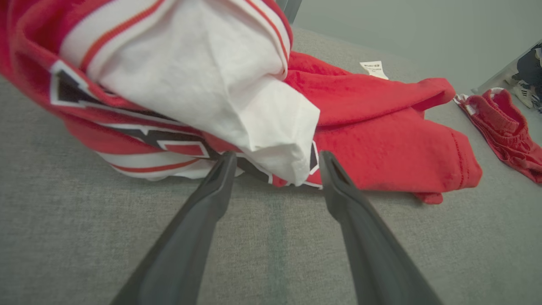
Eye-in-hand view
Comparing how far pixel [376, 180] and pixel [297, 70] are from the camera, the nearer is pixel [376, 180].
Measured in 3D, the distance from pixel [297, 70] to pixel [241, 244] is 0.15 meters.
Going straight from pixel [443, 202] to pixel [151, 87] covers 0.28 meters.
